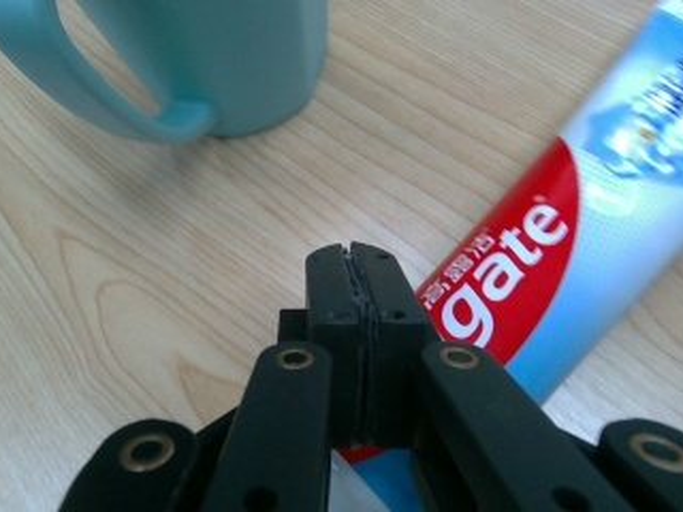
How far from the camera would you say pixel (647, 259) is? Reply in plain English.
About 125 mm from the camera.

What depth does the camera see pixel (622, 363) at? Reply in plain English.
Its depth is about 131 mm.

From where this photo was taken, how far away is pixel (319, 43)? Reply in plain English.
Its depth is about 167 mm.

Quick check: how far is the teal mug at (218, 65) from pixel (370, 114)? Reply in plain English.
Somewhere around 59 mm.

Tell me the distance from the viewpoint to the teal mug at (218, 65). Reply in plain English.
Depth: 137 mm.

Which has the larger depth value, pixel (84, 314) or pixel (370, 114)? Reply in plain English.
Pixel (370, 114), by depth.

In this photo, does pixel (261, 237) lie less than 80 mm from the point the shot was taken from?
No.

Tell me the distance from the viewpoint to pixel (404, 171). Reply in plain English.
160 mm from the camera.

